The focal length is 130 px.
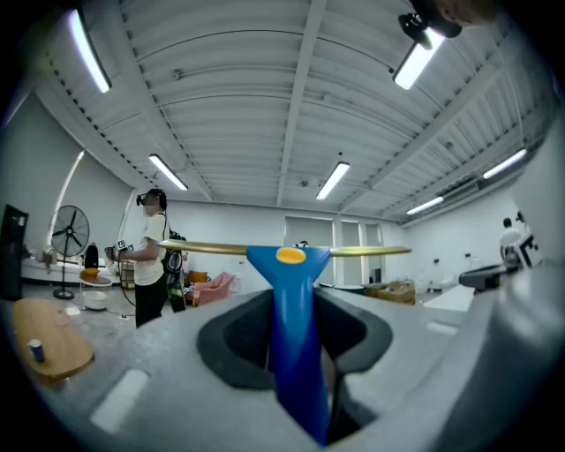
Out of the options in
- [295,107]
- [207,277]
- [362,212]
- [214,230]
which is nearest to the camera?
[295,107]

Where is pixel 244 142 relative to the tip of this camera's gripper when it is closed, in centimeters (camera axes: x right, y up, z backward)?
(-68.4, 130.5, -167.3)

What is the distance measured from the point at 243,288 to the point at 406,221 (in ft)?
19.73

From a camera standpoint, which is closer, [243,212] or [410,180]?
[410,180]

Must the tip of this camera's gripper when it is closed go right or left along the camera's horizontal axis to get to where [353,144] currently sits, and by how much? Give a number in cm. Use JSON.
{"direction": "right", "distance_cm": 95.7}

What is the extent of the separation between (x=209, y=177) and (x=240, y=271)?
2.26 m

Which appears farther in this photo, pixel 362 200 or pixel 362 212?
pixel 362 212

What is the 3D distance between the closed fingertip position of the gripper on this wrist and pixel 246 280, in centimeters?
345.9

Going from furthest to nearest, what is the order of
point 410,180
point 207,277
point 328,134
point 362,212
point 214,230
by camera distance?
1. point 362,212
2. point 214,230
3. point 207,277
4. point 410,180
5. point 328,134

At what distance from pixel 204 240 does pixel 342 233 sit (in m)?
3.95

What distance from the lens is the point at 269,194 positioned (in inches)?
132.99

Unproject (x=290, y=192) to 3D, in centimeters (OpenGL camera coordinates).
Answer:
(1.4, 79.7, -326.8)

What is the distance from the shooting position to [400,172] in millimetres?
2138

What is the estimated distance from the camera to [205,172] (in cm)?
244.3

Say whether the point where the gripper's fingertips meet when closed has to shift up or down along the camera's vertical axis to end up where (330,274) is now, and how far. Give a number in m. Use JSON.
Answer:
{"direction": "down", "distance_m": 1.404}

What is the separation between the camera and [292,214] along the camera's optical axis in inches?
151.80

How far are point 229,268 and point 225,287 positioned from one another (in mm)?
1016

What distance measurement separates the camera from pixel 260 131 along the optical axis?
1.61 meters

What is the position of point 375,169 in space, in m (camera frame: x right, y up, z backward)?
(1.648, 1.068, -2.185)

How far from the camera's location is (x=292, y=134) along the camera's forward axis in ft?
5.04

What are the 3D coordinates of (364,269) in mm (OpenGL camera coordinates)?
(2315, -1400, -3708)

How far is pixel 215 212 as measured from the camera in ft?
11.37

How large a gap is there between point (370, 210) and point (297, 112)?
12.681 ft

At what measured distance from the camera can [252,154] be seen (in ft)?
6.74

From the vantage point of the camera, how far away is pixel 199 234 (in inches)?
126.49

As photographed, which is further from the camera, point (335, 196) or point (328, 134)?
point (335, 196)

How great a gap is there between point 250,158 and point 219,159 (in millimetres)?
585
